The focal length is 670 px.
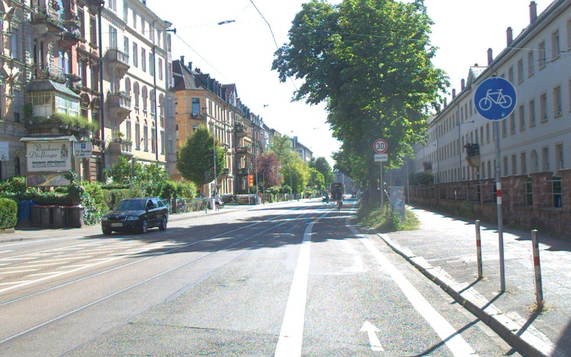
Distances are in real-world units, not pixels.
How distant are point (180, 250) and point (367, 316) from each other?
36.5 feet

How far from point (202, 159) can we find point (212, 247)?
5899 cm

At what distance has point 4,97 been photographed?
4045cm

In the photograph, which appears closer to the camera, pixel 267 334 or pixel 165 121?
pixel 267 334

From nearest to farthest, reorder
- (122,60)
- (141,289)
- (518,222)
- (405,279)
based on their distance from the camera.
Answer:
(141,289), (405,279), (518,222), (122,60)

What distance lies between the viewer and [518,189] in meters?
21.7

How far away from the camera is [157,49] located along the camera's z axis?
71.0 metres

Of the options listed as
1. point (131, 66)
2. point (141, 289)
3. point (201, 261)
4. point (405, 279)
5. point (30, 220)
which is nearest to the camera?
point (141, 289)

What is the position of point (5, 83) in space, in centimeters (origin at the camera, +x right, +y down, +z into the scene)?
(-1684, -543, 4035)

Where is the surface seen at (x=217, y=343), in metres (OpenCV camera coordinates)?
(-0.71, 1.65, 6.98)

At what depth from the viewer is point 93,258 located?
57.3 ft

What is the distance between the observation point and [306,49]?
38399 millimetres

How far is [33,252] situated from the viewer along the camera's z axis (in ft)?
64.2

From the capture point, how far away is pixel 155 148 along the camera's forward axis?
70150 millimetres

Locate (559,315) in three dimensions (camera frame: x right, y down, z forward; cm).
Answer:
(313, 149, 756)

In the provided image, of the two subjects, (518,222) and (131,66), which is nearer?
(518,222)

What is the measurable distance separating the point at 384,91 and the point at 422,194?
25941 mm

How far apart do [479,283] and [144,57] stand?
61.4 m

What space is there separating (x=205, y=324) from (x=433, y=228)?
1639 centimetres

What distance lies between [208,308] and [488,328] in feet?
12.1

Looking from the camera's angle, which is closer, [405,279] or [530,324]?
[530,324]

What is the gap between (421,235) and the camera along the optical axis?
20590 mm

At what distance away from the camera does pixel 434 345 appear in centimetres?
699
